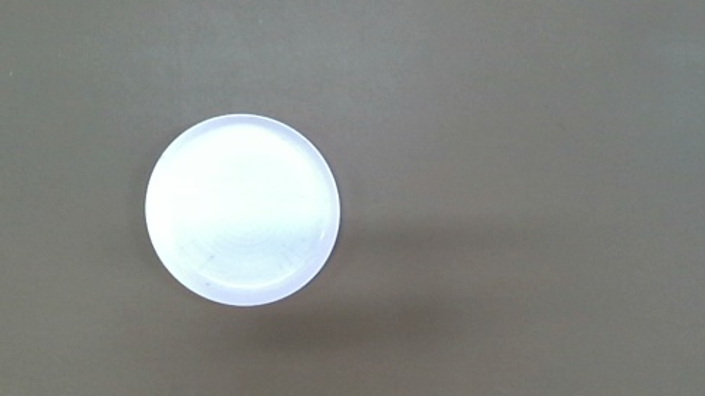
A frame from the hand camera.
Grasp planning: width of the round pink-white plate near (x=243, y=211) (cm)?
Approximately 18.7 centimeters.
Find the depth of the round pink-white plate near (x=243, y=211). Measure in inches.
Looks like 21.7 inches.
